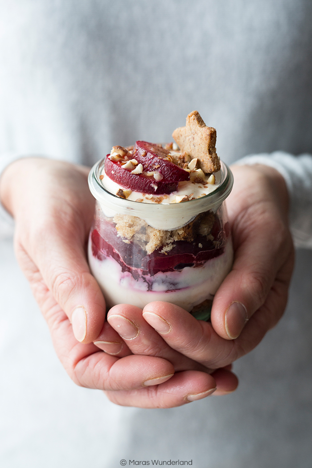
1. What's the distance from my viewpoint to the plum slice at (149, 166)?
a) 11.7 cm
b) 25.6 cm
b) 25.6 cm
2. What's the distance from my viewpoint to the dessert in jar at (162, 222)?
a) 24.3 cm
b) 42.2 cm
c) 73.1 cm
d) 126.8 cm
a) 24.3 cm
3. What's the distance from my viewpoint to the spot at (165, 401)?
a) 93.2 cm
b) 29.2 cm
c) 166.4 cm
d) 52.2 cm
b) 29.2 cm
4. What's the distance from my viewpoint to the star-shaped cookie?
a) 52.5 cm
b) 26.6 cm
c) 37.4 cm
b) 26.6 cm
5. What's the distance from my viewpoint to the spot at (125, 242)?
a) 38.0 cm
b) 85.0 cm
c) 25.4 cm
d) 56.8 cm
c) 25.4 cm
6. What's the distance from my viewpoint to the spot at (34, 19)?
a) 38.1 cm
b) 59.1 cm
a) 38.1 cm
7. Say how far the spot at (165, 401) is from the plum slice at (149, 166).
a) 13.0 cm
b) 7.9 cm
a) 13.0 cm
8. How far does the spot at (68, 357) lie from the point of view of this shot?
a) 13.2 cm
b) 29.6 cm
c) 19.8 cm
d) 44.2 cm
b) 29.6 cm
